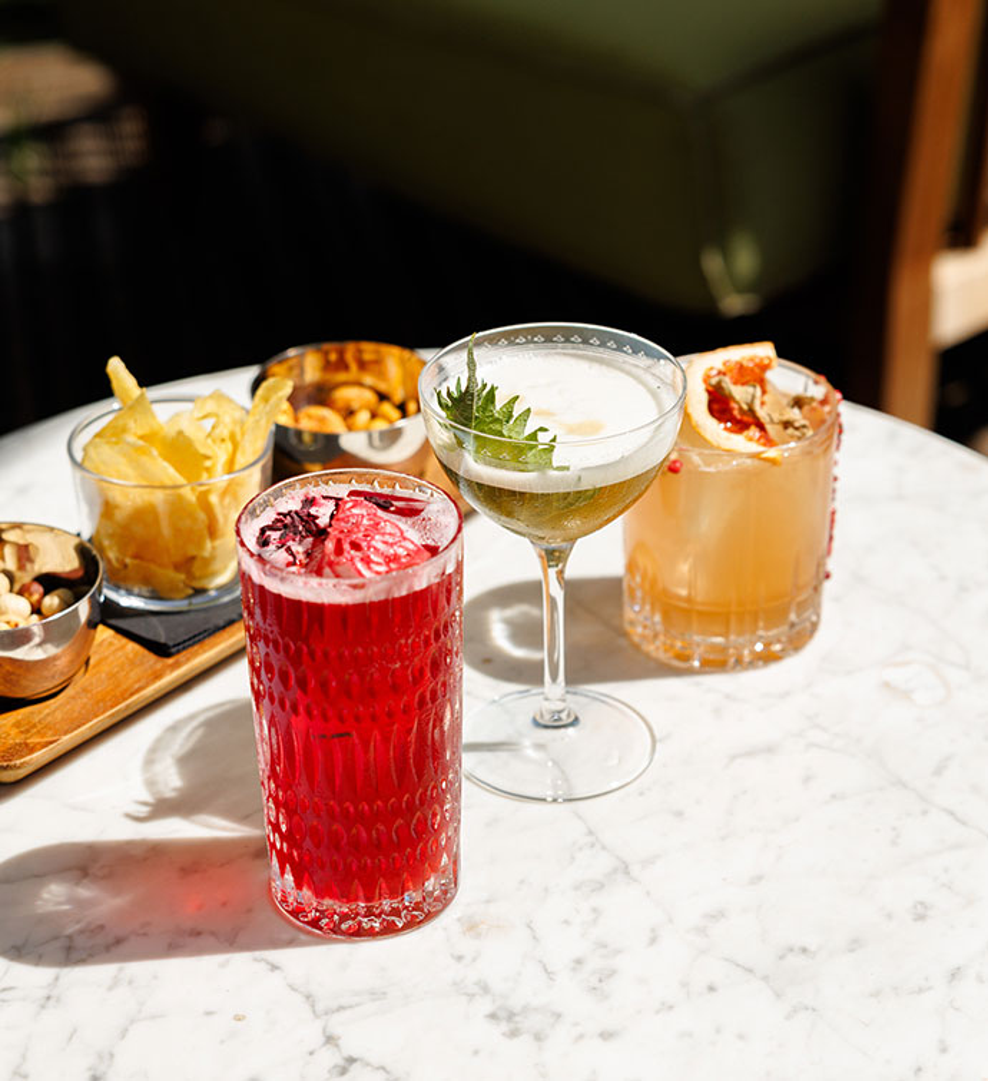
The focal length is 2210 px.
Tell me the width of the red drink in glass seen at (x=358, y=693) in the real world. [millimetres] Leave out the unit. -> 66
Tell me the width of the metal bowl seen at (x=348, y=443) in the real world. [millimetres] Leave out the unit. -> 81
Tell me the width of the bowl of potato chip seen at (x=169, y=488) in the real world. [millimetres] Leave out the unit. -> 85
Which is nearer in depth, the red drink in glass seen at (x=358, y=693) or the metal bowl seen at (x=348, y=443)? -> red drink in glass
